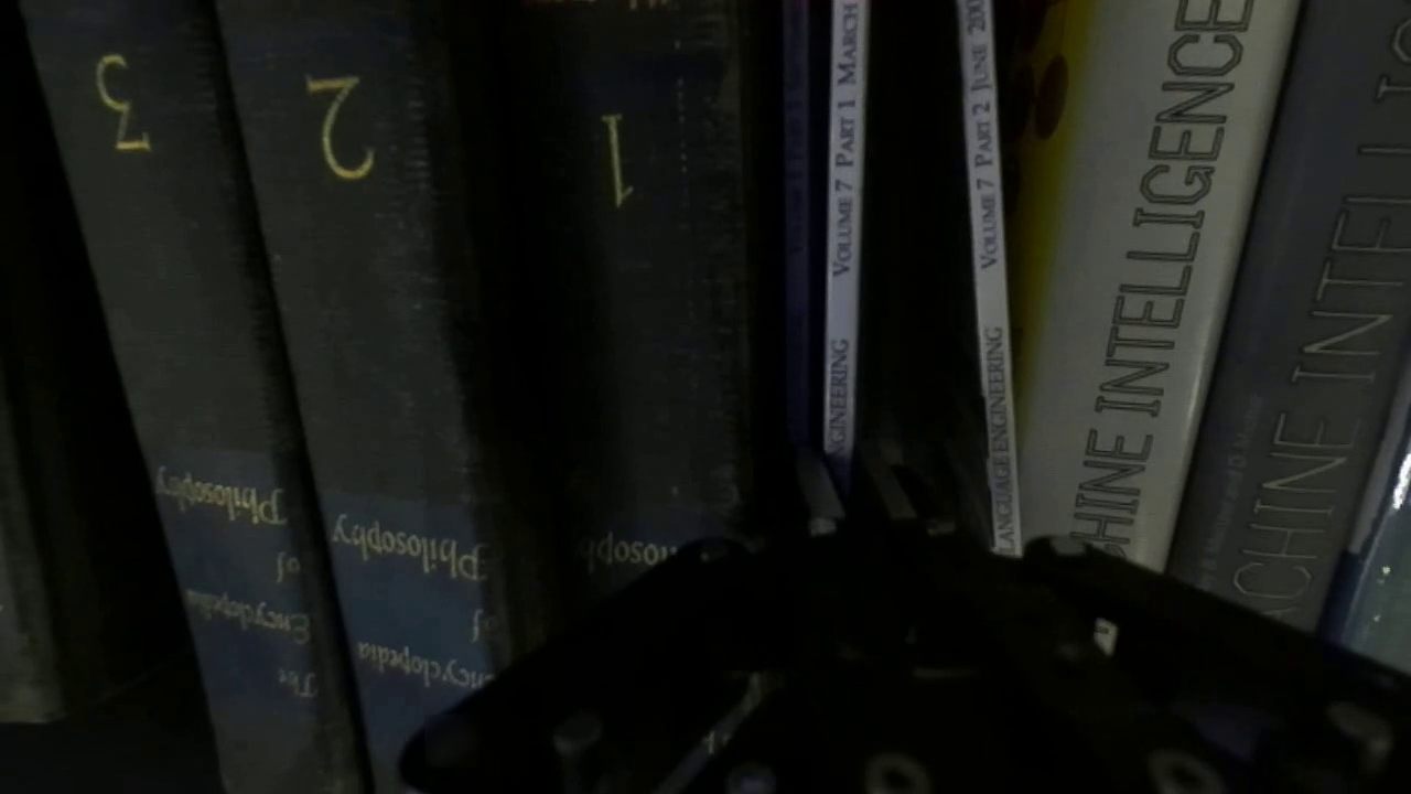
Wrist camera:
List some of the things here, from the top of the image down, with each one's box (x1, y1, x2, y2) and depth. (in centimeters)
- dark gray book: [1167, 0, 1411, 630]; 17.6 cm
- dark blue encyclopedia book: [22, 0, 364, 794]; 13.6 cm
- dark blue encyclopedia book: [217, 0, 554, 793]; 12.6 cm
- dark blue encyclopedia book: [495, 0, 785, 607]; 13.4 cm
- white yellow book: [1009, 0, 1299, 569]; 17.3 cm
- blue white book: [822, 0, 870, 493]; 12.2 cm

